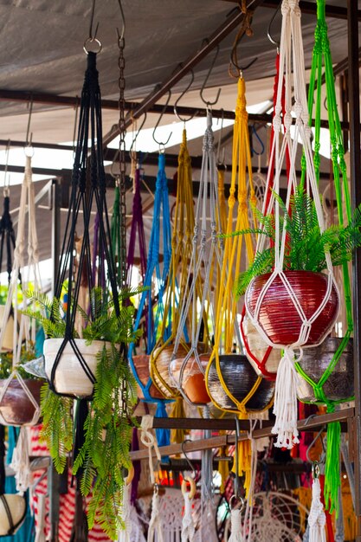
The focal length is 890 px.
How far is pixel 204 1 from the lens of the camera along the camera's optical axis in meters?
2.54

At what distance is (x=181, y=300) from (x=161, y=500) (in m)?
1.56

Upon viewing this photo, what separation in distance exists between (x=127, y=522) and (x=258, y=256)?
106 cm

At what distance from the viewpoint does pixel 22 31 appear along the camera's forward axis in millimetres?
2664

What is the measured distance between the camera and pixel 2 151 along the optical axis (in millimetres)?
4691

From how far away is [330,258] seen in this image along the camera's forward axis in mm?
1696

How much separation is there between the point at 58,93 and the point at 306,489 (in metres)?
2.19

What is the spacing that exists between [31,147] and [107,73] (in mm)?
463

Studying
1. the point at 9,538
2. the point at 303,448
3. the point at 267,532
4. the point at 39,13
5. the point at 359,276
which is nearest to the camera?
the point at 359,276

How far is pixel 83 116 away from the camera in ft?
6.68

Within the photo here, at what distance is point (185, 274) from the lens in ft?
8.64

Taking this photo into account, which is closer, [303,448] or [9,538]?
[303,448]

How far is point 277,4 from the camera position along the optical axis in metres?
2.26

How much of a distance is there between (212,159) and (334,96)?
60 cm

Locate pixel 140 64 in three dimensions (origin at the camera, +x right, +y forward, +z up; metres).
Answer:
(-0.14, 3.04, 0.70)

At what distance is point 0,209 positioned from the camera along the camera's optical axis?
5406mm

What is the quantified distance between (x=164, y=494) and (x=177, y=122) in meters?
1.75

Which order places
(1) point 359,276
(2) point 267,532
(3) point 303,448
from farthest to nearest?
(2) point 267,532 > (3) point 303,448 > (1) point 359,276

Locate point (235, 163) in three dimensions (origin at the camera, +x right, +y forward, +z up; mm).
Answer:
(140, 2254, 272)

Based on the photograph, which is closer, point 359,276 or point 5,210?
point 359,276

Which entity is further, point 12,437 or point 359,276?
point 12,437

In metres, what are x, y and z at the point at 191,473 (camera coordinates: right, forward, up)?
(0.06, 4.44, -1.01)

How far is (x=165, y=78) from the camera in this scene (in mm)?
3105
